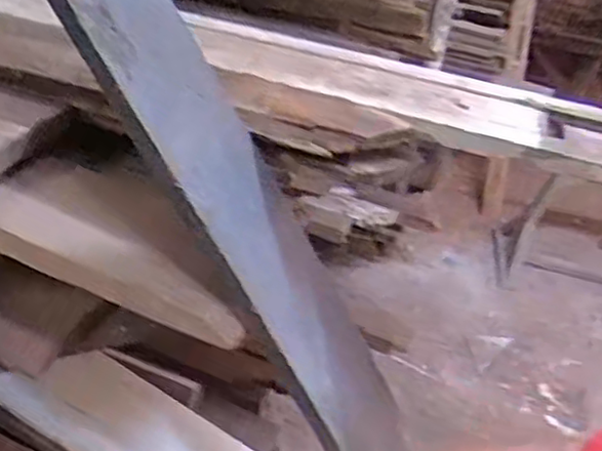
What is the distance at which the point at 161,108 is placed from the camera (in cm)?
65.5

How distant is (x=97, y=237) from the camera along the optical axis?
0.746m

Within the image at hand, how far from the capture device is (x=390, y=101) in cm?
88.8

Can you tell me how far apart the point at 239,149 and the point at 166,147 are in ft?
0.459

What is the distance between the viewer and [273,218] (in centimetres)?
77.2

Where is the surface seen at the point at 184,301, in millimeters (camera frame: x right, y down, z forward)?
(-128, 83, 693)

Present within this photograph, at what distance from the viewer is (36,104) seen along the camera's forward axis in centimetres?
85.5

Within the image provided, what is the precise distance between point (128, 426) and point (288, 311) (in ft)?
2.296

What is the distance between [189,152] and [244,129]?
13.8cm

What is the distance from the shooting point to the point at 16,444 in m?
1.215

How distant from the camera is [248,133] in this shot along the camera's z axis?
31.10 inches

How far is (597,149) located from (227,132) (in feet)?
1.520

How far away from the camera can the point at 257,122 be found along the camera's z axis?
2.642ft

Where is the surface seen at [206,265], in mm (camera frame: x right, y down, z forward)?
(-104, 44, 697)

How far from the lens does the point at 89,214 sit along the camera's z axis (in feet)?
2.558

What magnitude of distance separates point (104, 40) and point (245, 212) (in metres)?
0.241

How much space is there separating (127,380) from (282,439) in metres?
0.473

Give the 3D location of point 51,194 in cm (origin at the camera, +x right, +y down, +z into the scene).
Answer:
(-32.1, -4.1, 80.0)
